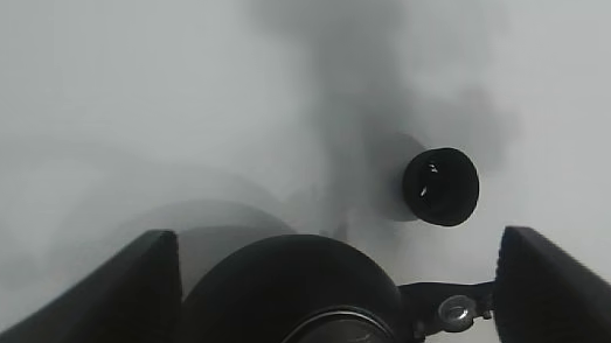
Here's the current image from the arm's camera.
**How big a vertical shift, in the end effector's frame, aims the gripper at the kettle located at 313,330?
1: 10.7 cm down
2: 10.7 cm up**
1

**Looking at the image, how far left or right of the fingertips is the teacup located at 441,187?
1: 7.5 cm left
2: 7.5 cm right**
2

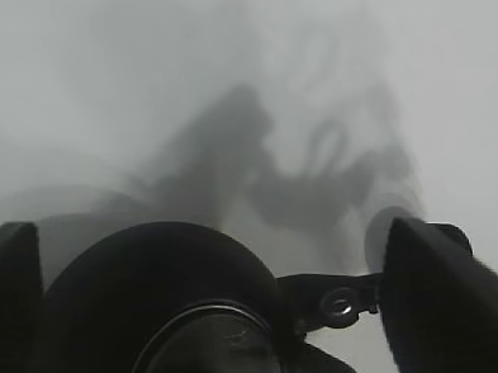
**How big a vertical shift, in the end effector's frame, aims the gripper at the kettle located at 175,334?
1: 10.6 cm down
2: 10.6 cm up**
1

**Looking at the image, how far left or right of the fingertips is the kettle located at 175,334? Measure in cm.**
1.2 cm left

